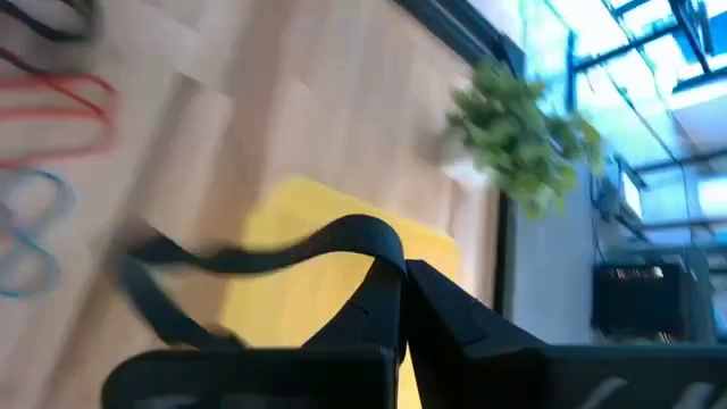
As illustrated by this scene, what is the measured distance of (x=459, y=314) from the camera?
0.225 ft

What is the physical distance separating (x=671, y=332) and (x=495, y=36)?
2448 mm

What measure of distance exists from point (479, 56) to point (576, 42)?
123.39 inches

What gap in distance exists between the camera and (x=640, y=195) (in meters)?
3.125

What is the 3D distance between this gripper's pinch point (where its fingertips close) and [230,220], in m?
0.205

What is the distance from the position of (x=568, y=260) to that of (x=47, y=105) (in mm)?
2578

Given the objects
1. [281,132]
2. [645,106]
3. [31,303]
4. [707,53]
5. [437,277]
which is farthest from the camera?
[645,106]

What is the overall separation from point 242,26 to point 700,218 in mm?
3632

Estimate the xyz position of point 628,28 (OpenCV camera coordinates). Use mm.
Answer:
(2353, -1603, 3302)

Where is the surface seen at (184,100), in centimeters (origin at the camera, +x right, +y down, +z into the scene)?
(-13.7, -7.8, 27.1)

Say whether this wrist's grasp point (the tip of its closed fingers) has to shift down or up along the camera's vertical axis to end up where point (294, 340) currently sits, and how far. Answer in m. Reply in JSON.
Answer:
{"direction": "down", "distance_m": 0.089}

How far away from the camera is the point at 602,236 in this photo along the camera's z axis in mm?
2706

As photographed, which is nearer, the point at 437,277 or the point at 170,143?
the point at 437,277

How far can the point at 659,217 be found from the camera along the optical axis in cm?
307.6

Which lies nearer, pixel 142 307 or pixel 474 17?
pixel 142 307

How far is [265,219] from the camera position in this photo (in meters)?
0.294

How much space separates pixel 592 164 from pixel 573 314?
89.33 inches

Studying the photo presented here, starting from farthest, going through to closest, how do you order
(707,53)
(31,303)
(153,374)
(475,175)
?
(707,53) > (475,175) > (31,303) > (153,374)

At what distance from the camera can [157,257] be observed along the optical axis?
0.800 ft

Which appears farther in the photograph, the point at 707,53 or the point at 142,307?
the point at 707,53

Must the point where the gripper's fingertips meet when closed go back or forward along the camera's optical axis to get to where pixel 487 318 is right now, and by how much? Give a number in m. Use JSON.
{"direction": "back", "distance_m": 0.042}

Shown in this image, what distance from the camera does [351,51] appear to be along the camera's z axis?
38.1cm

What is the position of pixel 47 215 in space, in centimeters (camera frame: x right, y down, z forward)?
(-18.9, 0.6, 21.3)

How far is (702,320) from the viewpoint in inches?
81.63

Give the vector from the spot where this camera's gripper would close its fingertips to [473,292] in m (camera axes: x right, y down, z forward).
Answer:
(0.114, 0.086, 0.331)

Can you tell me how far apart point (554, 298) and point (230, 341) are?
7.425 feet

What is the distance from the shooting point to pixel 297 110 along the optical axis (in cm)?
32.9
